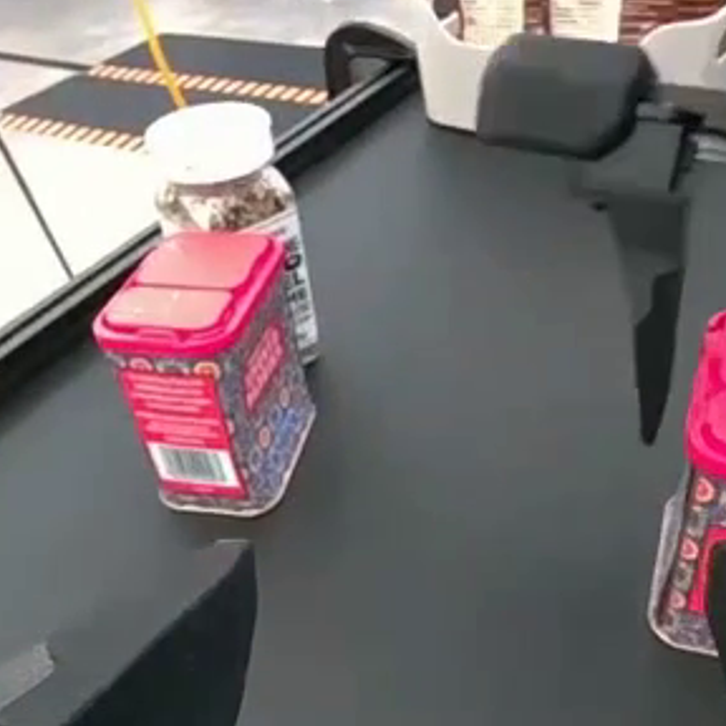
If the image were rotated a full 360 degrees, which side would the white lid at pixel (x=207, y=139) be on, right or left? left
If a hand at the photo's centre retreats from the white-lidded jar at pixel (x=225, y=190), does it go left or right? right
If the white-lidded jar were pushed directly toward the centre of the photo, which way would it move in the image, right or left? right
